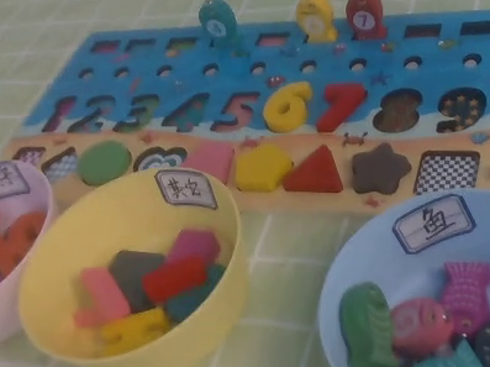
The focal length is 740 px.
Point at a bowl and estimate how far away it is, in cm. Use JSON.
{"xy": [137, 213], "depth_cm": 43.8}
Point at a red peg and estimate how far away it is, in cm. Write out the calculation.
Location: (364, 5)
Edges: (347, 16), (381, 10)
Span in the image = √((381 − 347)² + (16 − 10)²) = 35 px
True span ≈ 2.4 cm
Depth = focal length × true span ÷ span in the image = 740 × 2.4 ÷ 35 = 50.7 cm
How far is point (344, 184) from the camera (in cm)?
43.7
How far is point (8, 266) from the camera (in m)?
0.44
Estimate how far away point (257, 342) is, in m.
0.39
